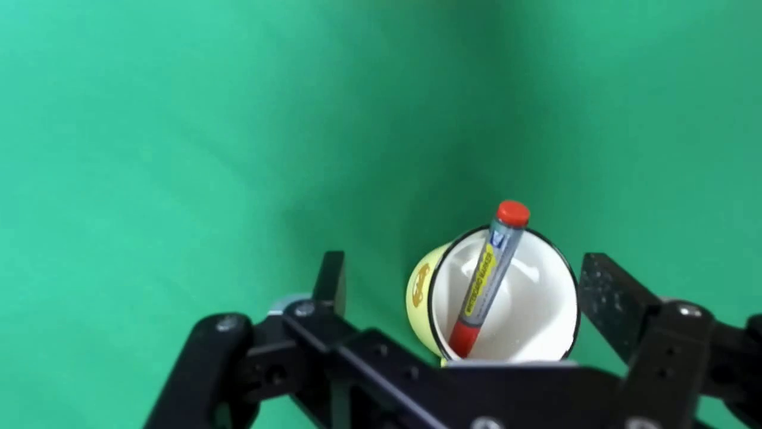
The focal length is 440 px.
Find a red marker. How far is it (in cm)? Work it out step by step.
Position in the image: (486, 277)
Edge pixels: (474, 272), (501, 283)
Size in the image = √((501 − 474)² + (283 − 272)²) = 29 px
True size ≈ 1.7 cm
Distance from the camera = focal length × true size / size in the image = 440 × 1.7 / 29 = 25.8 cm
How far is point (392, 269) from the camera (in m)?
0.33
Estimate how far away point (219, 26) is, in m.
0.34
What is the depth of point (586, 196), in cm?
36.9
